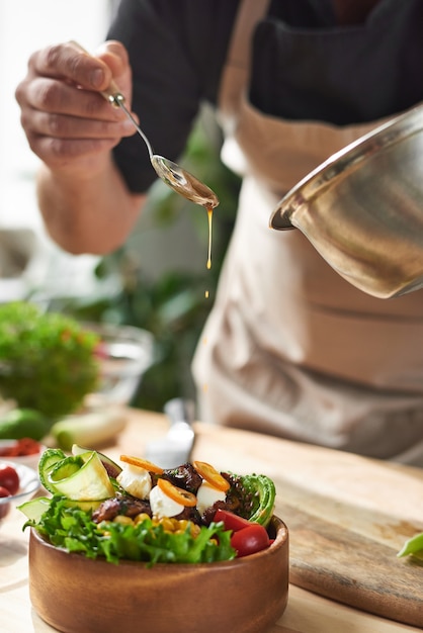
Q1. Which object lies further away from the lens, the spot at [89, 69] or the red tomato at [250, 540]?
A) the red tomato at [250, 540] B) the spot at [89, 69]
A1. B

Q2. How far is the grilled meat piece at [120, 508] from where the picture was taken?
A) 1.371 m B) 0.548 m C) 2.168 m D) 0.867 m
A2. D

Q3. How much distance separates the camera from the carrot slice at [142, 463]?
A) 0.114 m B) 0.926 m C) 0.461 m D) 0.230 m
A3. B

